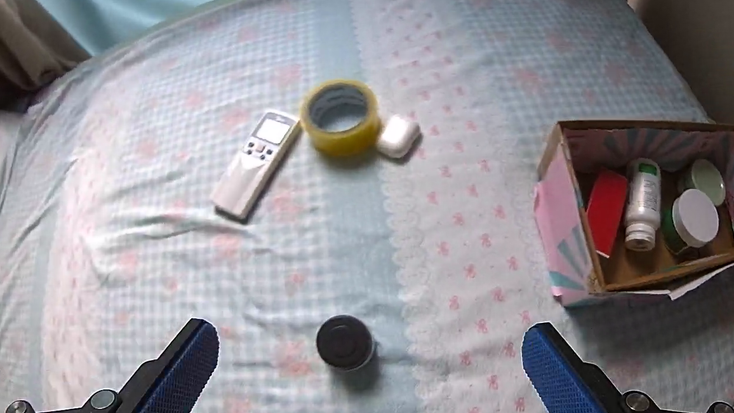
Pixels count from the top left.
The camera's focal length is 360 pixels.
The black round lid stays where it is. Does the cardboard box near 579,148 need to be moved left or right to reach it? left
If the fingers spread to 2 cm, is the black round lid narrow enough for them? (Y/N) N
Which way, up or down in the image, would the black round lid have to slide to end up at the cardboard box near 579,148? up
